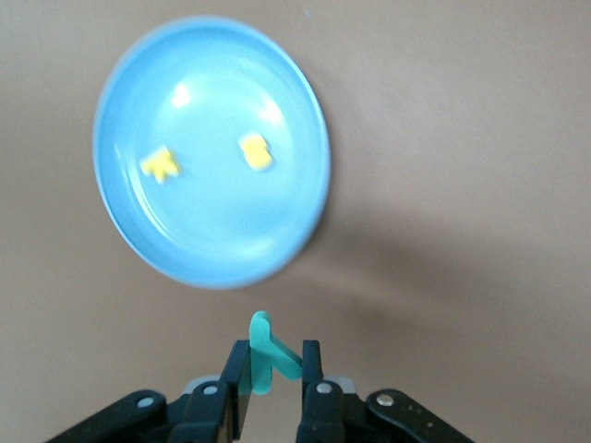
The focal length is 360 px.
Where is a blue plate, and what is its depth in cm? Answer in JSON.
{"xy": [220, 221], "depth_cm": 29.0}
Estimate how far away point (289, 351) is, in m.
0.15
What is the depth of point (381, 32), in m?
0.25
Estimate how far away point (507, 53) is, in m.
0.23
